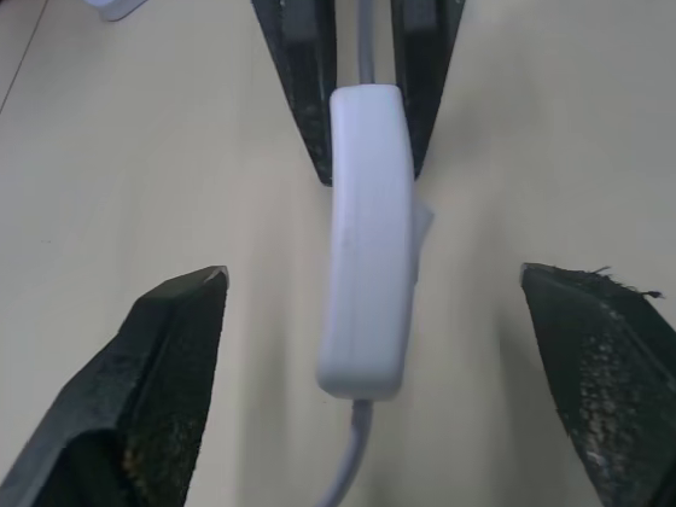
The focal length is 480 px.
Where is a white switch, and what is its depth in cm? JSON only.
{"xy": [366, 260], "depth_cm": 8.2}
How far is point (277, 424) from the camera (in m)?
0.14
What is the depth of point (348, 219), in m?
0.08
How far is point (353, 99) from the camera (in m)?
0.09
